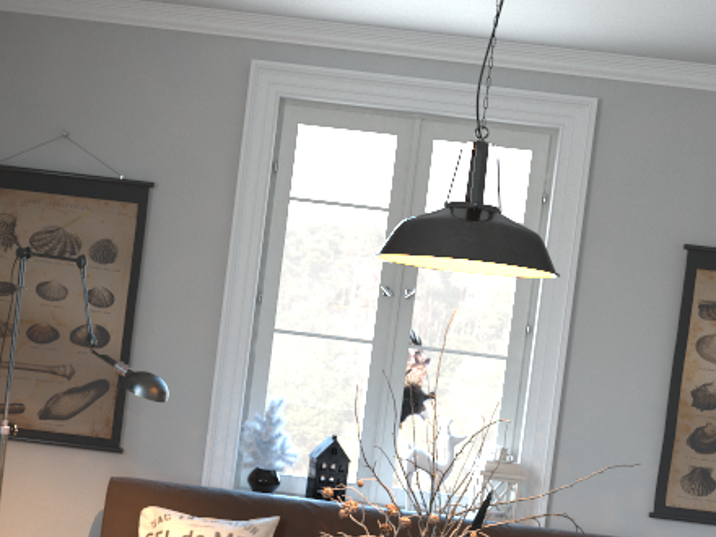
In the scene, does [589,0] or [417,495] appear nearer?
[589,0]

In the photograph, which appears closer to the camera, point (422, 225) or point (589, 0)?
point (422, 225)

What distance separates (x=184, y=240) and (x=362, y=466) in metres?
1.21

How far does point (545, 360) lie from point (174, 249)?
1609 millimetres

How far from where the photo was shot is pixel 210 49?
239 inches

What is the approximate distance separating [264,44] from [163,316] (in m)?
1.20

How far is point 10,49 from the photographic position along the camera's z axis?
6.03 meters

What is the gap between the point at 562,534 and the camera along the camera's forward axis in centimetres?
546

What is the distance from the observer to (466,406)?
608 centimetres

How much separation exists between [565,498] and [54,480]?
2138mm

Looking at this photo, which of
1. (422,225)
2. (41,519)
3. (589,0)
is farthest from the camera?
(41,519)

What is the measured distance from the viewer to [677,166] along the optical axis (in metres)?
6.14

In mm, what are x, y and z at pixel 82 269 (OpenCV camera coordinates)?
(-914, 1, 4745)

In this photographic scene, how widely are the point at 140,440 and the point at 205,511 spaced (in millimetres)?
724

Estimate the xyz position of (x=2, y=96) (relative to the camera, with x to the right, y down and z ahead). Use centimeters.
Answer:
(-149, -72, 602)

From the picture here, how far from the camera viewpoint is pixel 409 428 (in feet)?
19.9

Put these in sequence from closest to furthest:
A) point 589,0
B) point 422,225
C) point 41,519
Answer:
point 422,225
point 589,0
point 41,519

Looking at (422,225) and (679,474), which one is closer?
(422,225)

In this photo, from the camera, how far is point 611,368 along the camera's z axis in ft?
19.9

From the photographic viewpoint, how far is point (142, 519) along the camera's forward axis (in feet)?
17.3

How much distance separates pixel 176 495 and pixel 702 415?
2213 mm

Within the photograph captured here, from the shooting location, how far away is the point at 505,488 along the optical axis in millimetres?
5871

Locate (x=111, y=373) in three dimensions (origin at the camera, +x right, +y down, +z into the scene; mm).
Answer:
(-1025, 435, 5936)
